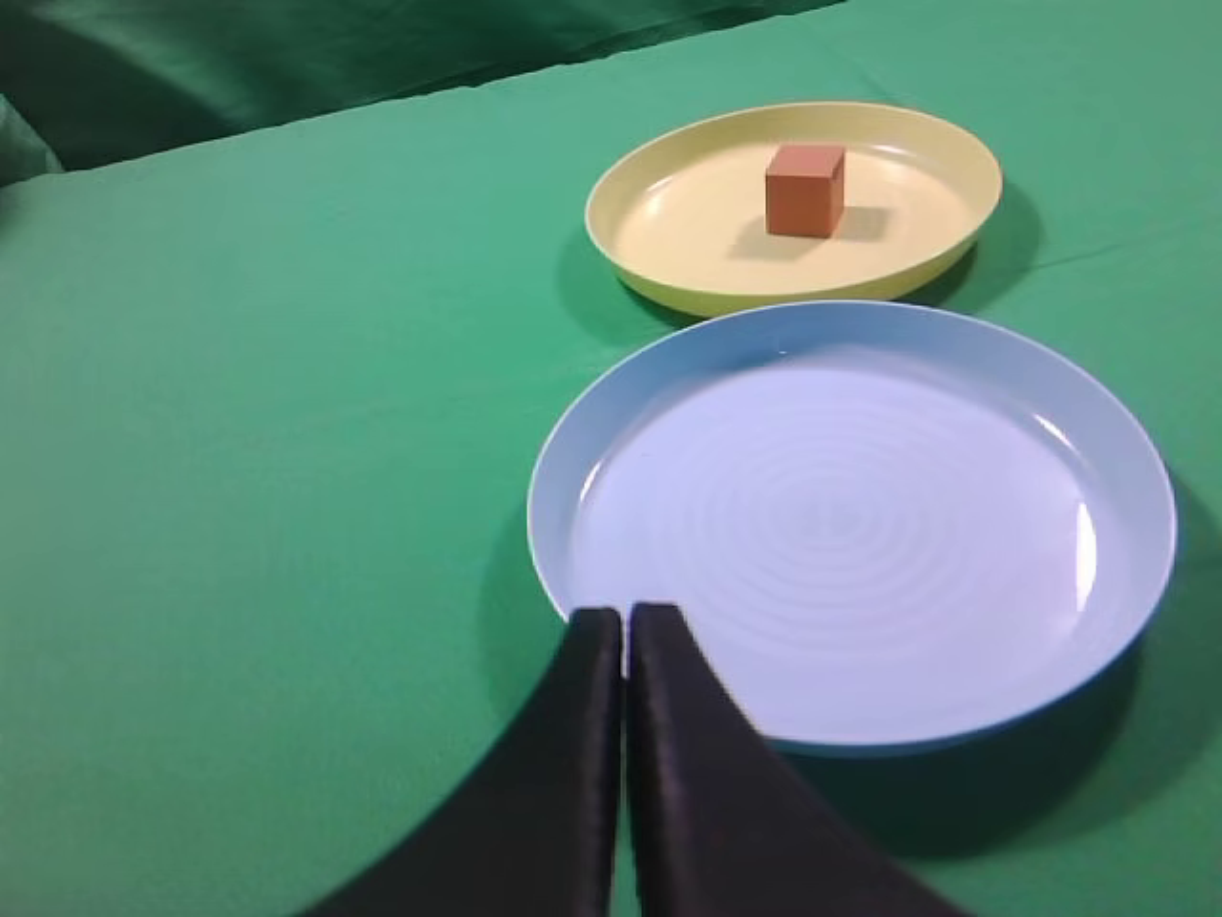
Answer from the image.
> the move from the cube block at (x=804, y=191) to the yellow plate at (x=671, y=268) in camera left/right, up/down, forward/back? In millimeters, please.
left 63 mm, down 35 mm, forward 10 mm
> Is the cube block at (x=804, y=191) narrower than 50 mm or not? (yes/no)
yes
